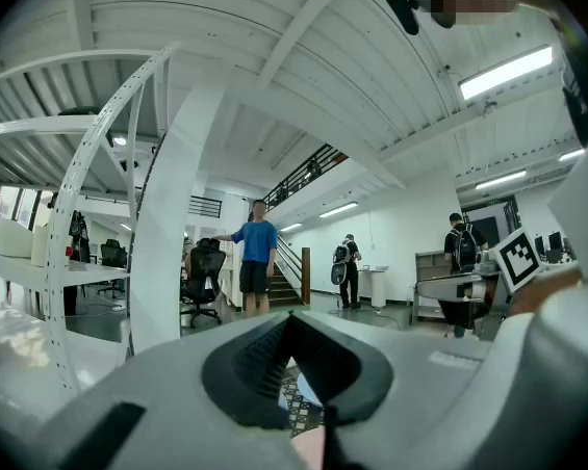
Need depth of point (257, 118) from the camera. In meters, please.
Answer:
4.356 m
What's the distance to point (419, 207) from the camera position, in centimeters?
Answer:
259.6 cm
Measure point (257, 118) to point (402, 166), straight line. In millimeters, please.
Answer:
4560 mm
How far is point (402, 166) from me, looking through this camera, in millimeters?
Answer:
2357 mm
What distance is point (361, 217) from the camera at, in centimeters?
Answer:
373.5 cm
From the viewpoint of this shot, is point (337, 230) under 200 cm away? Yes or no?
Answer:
no
